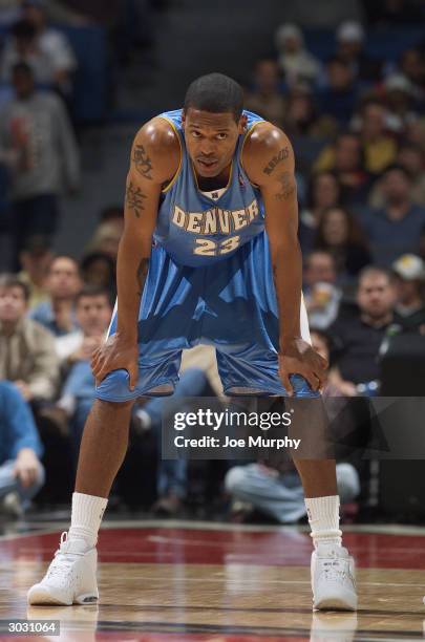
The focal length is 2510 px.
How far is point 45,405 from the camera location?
1449 cm

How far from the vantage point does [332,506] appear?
747 centimetres

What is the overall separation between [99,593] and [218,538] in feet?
12.4

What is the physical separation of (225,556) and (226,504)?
4353 mm

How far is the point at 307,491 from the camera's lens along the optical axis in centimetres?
749

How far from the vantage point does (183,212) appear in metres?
7.45

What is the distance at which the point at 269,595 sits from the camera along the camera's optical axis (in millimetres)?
7961

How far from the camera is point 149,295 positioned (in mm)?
7801

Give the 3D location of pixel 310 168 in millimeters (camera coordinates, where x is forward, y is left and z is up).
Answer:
(20062, -781, 1222)

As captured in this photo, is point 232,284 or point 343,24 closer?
point 232,284

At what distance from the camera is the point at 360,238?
1730cm

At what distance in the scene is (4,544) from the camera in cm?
1103

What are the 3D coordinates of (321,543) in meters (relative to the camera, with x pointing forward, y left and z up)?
(7.51, -0.33, -0.67)

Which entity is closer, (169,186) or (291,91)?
(169,186)

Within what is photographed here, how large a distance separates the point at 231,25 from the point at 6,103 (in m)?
5.81

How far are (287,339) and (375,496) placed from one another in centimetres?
551

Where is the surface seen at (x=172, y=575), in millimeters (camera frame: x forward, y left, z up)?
(9016, 143, -915)

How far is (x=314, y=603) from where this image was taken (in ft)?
24.0

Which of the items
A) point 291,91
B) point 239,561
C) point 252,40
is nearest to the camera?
point 239,561

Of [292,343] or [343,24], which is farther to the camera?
[343,24]

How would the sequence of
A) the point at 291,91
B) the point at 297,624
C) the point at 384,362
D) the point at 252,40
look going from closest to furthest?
1. the point at 297,624
2. the point at 384,362
3. the point at 291,91
4. the point at 252,40

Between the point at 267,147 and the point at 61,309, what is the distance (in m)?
9.18

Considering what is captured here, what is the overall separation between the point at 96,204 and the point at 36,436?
30.1ft
